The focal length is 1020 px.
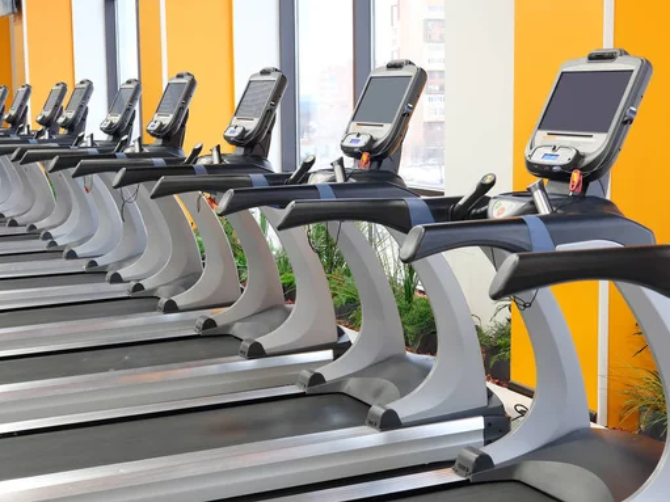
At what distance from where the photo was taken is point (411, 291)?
499cm

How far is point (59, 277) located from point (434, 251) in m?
4.34

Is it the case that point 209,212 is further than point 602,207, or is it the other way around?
point 209,212

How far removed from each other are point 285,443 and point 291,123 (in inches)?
181

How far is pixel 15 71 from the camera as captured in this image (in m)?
15.2

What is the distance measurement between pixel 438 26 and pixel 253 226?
1.80 meters

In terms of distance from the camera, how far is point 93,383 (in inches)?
160

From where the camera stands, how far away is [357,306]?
5.45 metres

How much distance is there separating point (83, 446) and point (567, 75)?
1968 mm

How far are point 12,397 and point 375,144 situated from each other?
66.5 inches

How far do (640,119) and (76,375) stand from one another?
8.05 feet

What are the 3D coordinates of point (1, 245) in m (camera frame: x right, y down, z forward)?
(-2.45, -0.04, 7.47)

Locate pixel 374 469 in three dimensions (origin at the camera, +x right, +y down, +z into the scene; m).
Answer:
(0.12, 0.69, 3.21)

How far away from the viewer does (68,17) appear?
40.7ft

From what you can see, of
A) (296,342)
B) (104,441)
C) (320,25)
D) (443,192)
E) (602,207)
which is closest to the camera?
(602,207)

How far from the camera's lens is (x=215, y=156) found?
488 centimetres

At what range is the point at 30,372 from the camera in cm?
431

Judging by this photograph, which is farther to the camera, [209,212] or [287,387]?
[209,212]

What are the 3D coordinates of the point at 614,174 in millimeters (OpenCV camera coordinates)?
(1014, -276, 3689)

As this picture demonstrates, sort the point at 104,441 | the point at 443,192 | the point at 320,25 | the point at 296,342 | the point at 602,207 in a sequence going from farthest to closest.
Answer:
1. the point at 320,25
2. the point at 443,192
3. the point at 296,342
4. the point at 104,441
5. the point at 602,207

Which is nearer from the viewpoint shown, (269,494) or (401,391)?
(269,494)

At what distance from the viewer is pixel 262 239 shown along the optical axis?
15.7 feet

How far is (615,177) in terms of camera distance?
368cm
